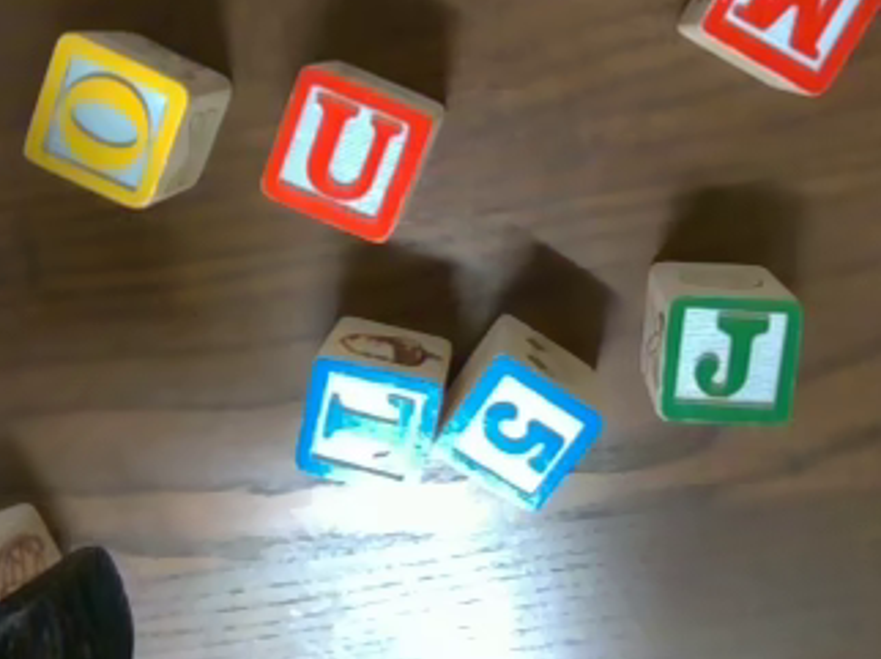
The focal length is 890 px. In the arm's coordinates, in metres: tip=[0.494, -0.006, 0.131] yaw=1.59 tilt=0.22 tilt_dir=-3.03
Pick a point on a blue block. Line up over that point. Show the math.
Blue block: pixel (523, 430)
Going straight down, the gripper lands at: (514, 298)
Gap right in the image: about 0.004 m
Gap up in the image: about -0.024 m
Image right, in the arm's axes = (cos(yaw), sin(yaw)) = (cos(1.59), sin(1.59)) = (-0.019, 1.000)
Image up, in the arm's axes = (-sin(yaw), cos(yaw)) = (-1.000, -0.019)
Move = gap right * image right + gap up * image up = 0.004 * (-0.019, 1.000) + (-0.024) * (-1.000, -0.019) = (0.024, 0.004) m
Target = tip + move = (0.494, -0.006) + (0.024, 0.004) = (0.518, -0.002) m
Length of the move = sqrt(0.024^2 + 0.004^2) = 0.024 m
Lined up to begin with (within 0.02 m)? 0.024 >= 0.02, so no
